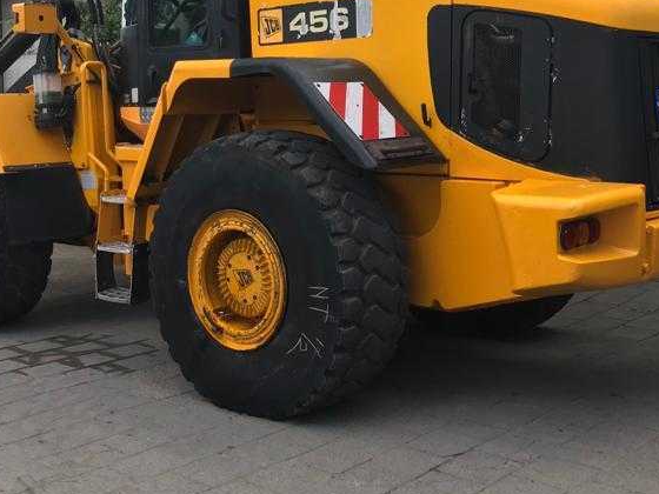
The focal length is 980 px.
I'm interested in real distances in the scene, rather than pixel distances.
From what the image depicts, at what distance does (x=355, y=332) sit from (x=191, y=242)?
1010 millimetres

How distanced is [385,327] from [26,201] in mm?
2889

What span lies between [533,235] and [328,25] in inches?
59.3

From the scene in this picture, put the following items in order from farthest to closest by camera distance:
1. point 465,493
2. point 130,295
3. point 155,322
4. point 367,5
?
point 155,322 > point 130,295 > point 367,5 > point 465,493

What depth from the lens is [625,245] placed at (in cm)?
401

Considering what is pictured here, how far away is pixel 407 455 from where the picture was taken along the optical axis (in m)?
4.18

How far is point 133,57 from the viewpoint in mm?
5655

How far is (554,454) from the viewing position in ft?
13.8

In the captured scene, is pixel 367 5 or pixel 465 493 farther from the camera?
pixel 367 5

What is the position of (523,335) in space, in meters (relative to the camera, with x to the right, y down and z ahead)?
(1.20, 0.55, 6.09)

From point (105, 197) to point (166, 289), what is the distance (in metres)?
1.21

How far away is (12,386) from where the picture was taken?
525 cm

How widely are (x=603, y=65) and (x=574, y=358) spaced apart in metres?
2.15

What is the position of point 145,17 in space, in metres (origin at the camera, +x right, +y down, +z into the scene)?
(-1.06, -1.32, 5.51)

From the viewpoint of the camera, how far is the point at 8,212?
20.0ft

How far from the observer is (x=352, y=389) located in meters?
4.35

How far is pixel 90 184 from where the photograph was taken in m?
6.08

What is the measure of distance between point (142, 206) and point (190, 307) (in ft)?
3.27

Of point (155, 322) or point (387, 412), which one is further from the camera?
point (155, 322)

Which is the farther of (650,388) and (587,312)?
(587,312)

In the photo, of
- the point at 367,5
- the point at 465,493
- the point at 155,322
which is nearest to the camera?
the point at 465,493

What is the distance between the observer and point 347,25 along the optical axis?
4568 mm

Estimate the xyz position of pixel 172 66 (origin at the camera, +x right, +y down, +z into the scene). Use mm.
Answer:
(-875, -1006, 5374)
